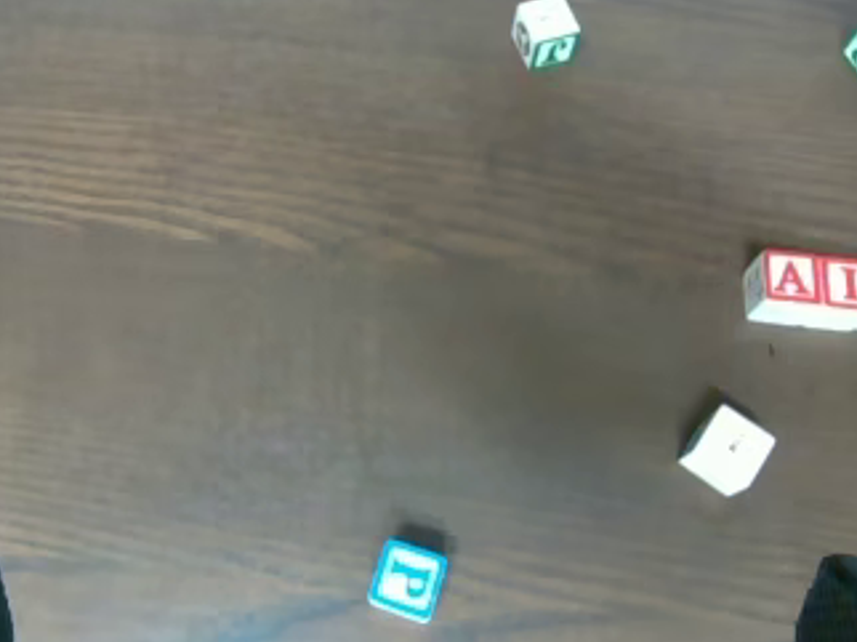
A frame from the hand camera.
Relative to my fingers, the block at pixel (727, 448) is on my right.
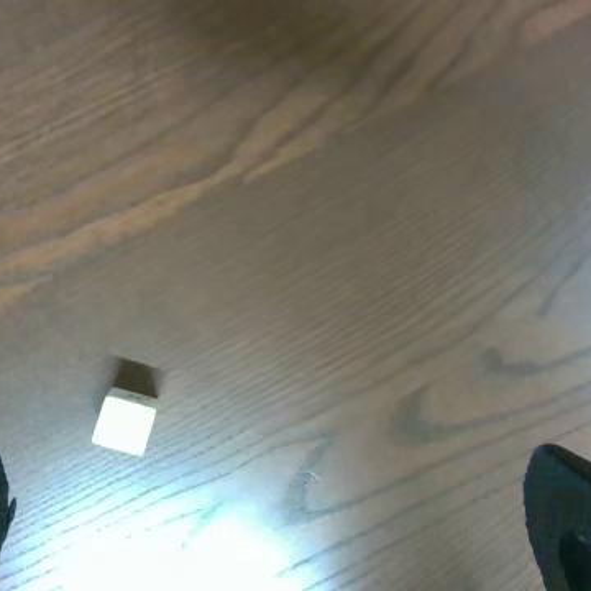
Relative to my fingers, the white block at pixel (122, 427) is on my left.
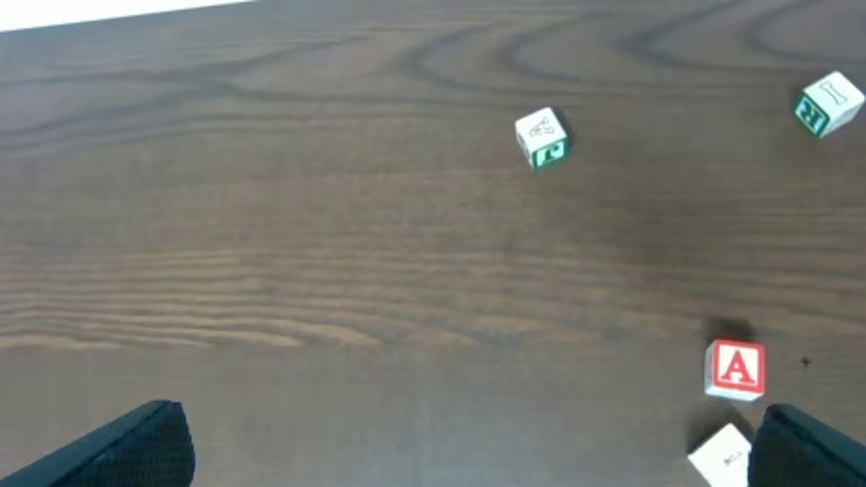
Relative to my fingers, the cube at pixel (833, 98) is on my right.
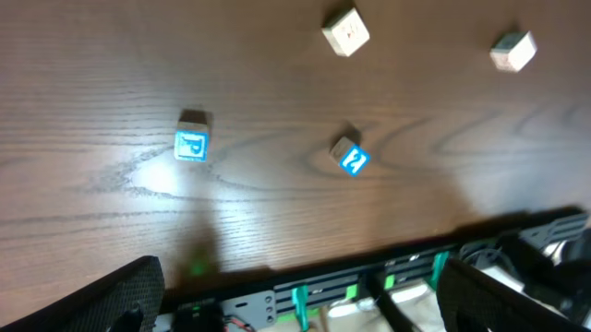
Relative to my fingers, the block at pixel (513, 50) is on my right.
